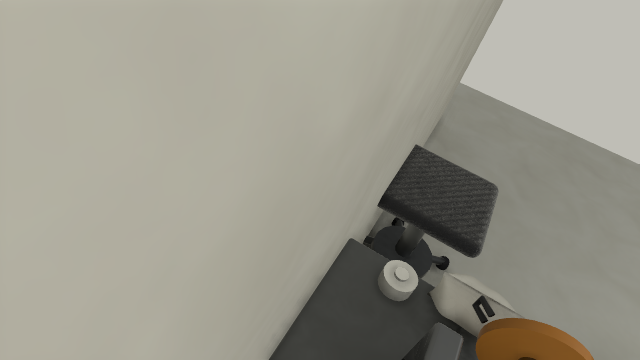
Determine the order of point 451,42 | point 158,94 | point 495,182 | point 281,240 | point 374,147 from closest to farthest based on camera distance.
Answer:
point 158,94
point 281,240
point 374,147
point 451,42
point 495,182

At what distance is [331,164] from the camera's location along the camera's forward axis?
18.07 inches

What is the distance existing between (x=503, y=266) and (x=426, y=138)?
99.0cm

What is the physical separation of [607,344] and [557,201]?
3.531 feet

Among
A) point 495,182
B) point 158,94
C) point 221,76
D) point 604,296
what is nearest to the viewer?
point 158,94

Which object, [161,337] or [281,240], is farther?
[281,240]

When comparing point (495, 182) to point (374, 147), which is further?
point (495, 182)

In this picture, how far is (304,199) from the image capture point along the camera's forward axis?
427 millimetres

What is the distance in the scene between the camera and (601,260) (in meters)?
2.477

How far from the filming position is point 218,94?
0.178m

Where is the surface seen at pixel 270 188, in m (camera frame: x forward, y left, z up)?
(0.308, 0.039, -0.007)

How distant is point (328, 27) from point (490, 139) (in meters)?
3.291

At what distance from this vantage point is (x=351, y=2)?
26.4 centimetres

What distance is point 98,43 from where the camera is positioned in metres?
0.111

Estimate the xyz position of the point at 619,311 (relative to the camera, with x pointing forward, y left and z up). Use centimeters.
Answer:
(221.1, -170.4, -74.8)

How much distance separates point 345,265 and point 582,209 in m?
2.499

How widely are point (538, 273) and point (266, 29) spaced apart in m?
2.545

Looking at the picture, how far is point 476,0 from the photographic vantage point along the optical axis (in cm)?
101.2

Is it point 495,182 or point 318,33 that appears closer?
point 318,33

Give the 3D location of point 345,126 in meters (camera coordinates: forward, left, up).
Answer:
(0.426, -0.028, 0.059)

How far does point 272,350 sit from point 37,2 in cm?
89.0

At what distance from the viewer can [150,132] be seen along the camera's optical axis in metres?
0.150

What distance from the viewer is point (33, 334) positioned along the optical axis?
5.83 inches
